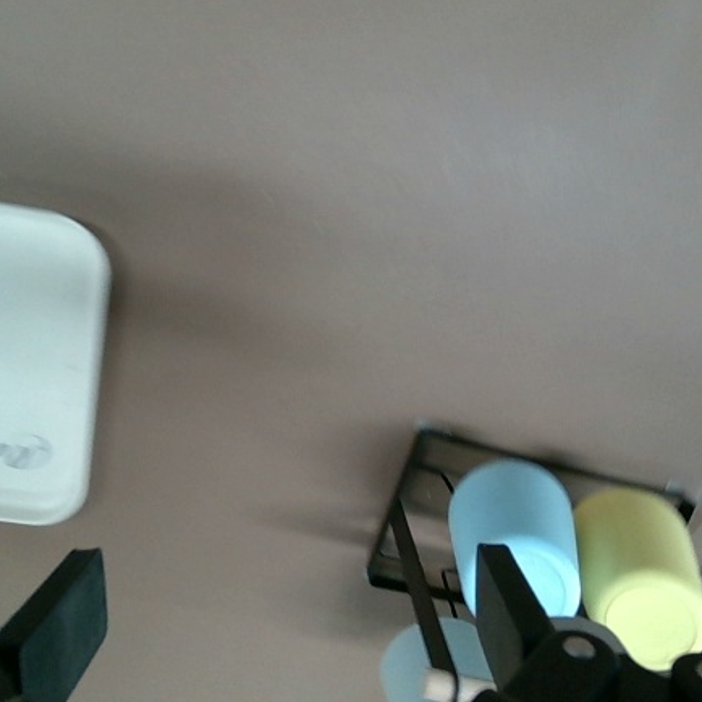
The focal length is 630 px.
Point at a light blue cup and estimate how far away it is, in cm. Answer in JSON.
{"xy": [510, 503], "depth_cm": 36.2}
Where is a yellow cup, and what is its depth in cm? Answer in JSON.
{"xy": [642, 584], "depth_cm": 32.4}
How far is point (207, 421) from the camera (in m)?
0.444
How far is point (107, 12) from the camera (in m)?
0.370
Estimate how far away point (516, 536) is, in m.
0.339
